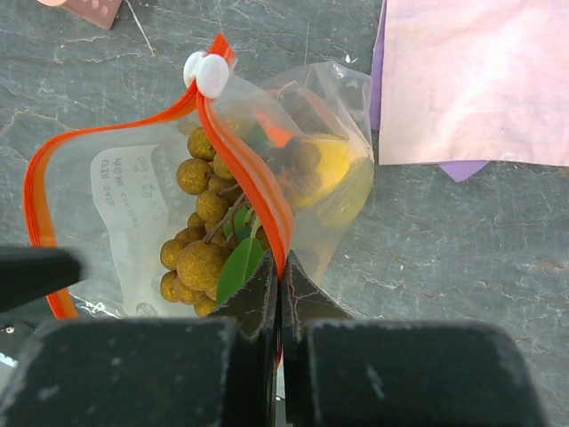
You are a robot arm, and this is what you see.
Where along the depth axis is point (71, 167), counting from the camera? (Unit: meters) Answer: 0.383
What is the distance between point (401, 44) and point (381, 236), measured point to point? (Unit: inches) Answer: 7.5
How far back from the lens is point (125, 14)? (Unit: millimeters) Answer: 356
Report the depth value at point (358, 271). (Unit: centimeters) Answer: 37.6
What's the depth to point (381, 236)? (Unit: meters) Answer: 0.368
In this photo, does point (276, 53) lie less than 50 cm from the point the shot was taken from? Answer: Yes.
